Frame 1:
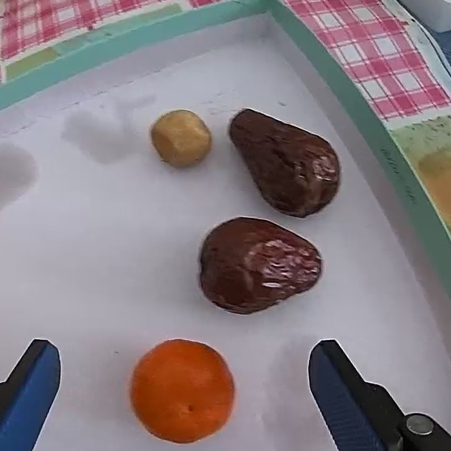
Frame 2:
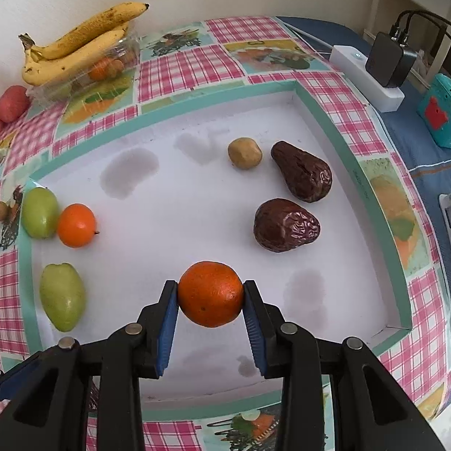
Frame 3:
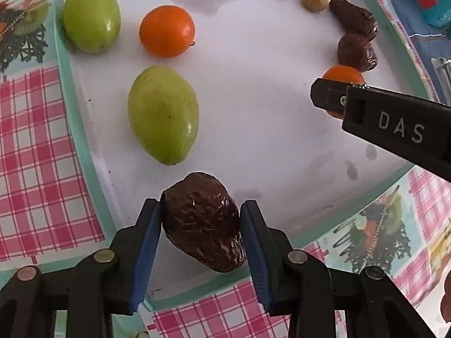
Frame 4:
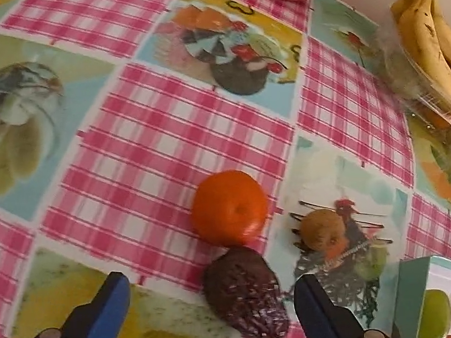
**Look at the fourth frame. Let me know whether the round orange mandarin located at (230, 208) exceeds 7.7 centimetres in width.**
No

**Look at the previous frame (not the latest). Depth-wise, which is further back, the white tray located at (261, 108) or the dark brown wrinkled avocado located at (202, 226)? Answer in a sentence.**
Between the white tray located at (261, 108) and the dark brown wrinkled avocado located at (202, 226), the greater distance from the camera belongs to the white tray.

